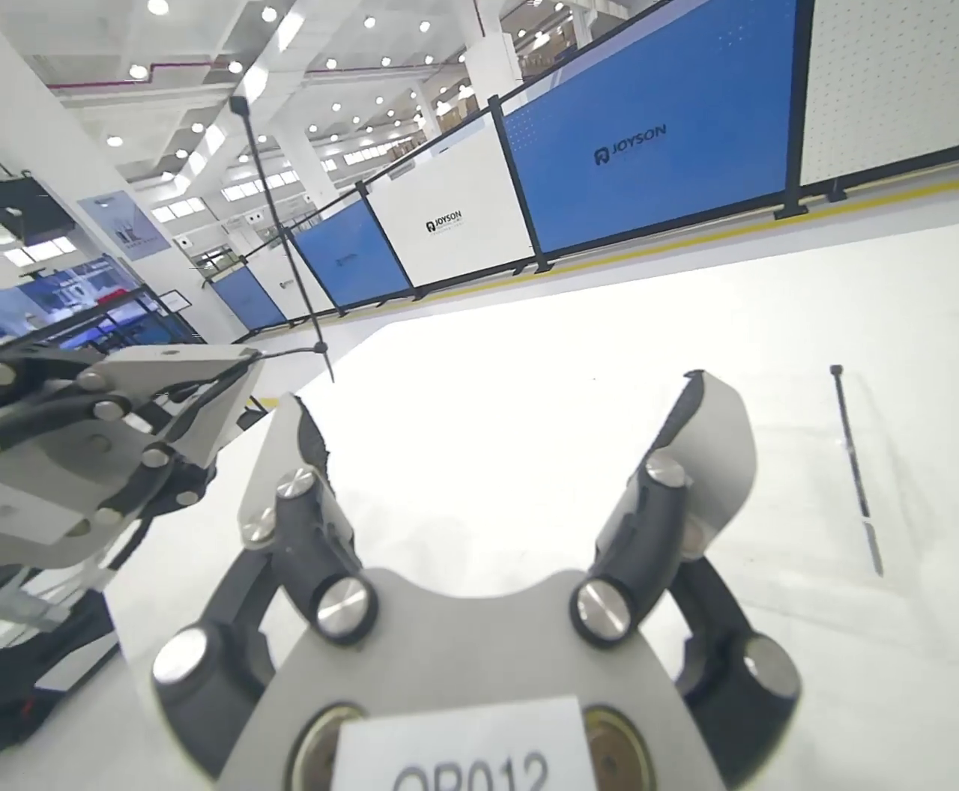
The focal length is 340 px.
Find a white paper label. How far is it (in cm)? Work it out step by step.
Position in the image: (530, 745)
Endpoints: (339, 743), (586, 743)
Apparent span = 586 - 339 = 247 px
Real span ~ 3.4 cm
Distance from the camera = focal length * real span / apparent span = 340 * 3.4 / 247 = 4.7 cm
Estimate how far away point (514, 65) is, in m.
5.166
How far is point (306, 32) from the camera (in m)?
4.397
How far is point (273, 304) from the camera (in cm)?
430.1
